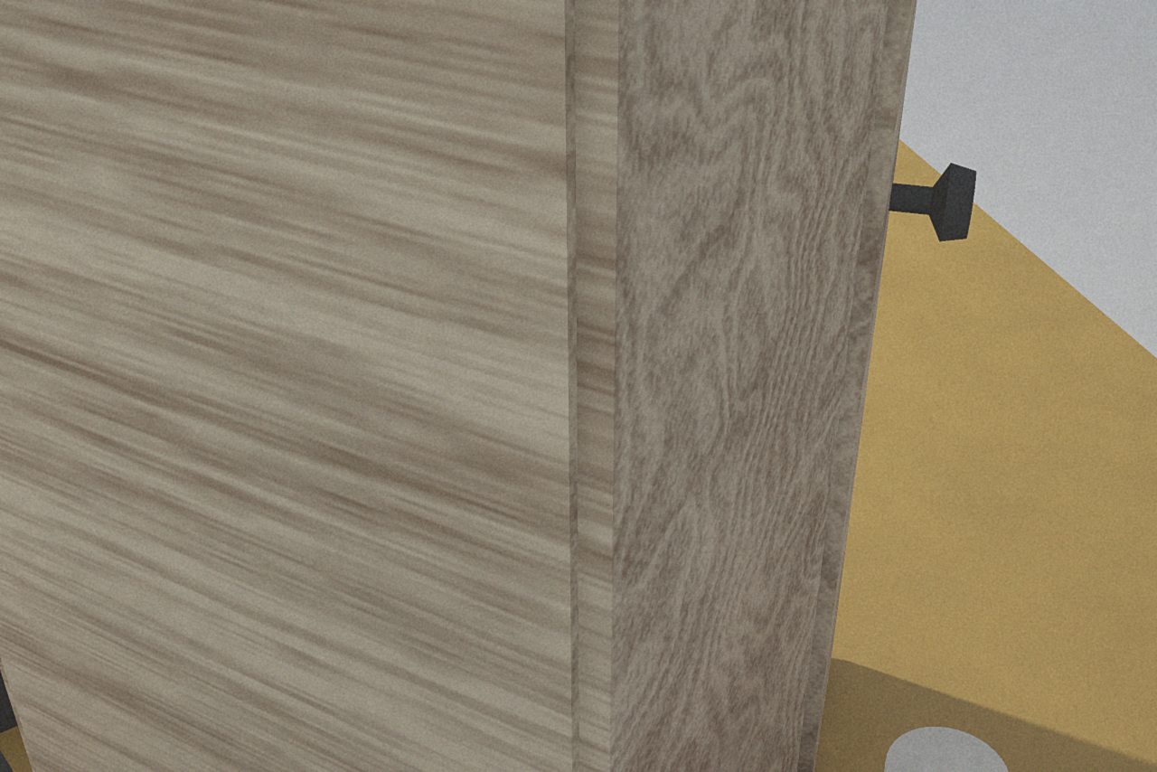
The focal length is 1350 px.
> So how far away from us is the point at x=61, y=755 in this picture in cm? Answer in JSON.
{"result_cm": 47.6}
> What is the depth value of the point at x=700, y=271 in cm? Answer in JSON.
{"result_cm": 29.4}
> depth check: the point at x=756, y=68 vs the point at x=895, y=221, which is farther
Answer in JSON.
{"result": "point at x=895, y=221"}
